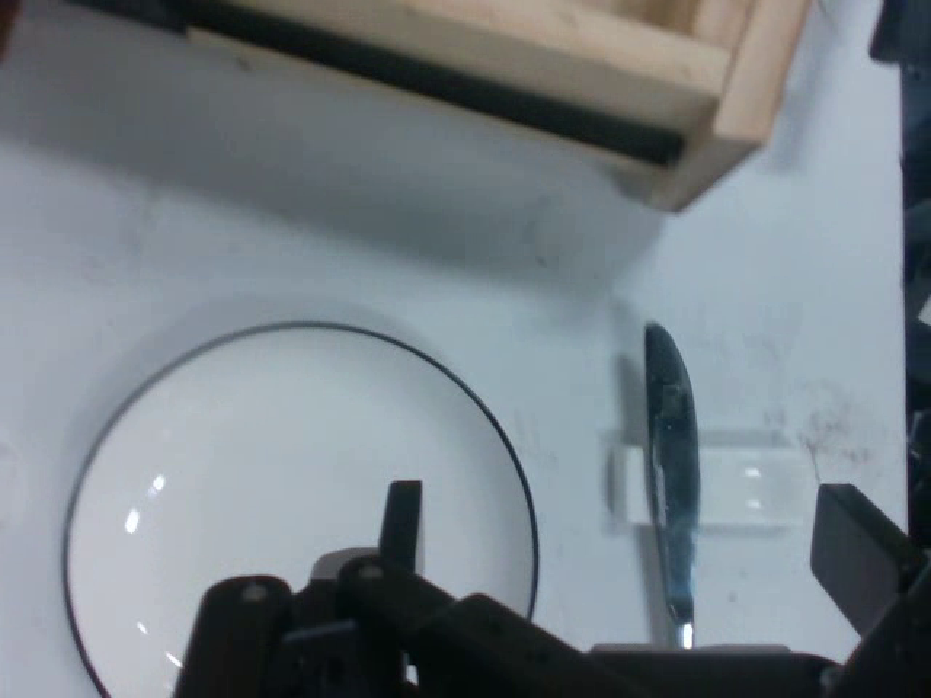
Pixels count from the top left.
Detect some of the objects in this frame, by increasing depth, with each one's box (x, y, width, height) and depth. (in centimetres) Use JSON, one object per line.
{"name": "wooden box", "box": [185, 0, 625, 211], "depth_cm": 25.9}
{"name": "silver knife", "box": [644, 324, 56, 325], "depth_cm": 33.8}
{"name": "white plate", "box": [65, 326, 472, 372], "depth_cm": 35.6}

